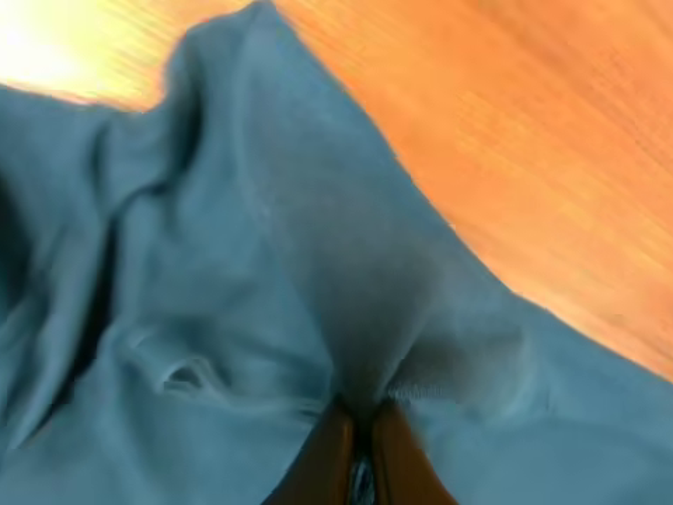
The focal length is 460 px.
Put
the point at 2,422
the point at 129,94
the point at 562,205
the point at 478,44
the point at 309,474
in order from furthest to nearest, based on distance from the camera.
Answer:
the point at 562,205 > the point at 478,44 > the point at 129,94 > the point at 2,422 > the point at 309,474

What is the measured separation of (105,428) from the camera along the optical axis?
0.567 feet

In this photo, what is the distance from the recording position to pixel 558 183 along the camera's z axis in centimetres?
30.6

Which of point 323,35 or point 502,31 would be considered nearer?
point 323,35

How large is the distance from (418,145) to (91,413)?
208 millimetres

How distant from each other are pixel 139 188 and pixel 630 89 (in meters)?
0.346

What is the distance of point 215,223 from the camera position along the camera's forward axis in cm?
19.4

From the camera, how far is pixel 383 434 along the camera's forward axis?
73 millimetres

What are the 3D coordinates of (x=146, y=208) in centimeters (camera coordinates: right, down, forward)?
(-7.6, -1.8, 18.7)

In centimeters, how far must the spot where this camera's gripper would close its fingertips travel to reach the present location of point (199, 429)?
11.5

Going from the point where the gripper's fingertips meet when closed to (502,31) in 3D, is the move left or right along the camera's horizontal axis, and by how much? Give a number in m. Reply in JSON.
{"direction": "right", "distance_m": 0.102}

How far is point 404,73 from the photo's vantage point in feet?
0.861

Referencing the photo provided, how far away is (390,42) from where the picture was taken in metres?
0.259

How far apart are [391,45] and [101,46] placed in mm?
148

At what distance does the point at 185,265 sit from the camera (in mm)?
190

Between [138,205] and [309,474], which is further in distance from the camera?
[138,205]

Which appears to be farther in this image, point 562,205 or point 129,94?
point 562,205

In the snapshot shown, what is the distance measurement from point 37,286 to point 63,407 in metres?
0.045

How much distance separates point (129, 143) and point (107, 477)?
126 millimetres

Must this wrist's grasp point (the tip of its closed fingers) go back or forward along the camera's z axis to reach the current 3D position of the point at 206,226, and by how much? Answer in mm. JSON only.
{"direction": "forward", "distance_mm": 98}

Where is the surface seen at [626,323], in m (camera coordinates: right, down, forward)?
(0.223, 0.055, 0.334)

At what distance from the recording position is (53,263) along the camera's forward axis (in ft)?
0.576

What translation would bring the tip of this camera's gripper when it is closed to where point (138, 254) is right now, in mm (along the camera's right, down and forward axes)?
(-84, -33, 90)

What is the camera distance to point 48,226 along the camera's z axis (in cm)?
17.6

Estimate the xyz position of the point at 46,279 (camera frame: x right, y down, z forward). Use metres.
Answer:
(-0.106, 0.010, 0.173)

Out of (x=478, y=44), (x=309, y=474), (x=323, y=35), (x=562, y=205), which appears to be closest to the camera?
(x=309, y=474)

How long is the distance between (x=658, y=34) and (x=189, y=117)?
362 millimetres
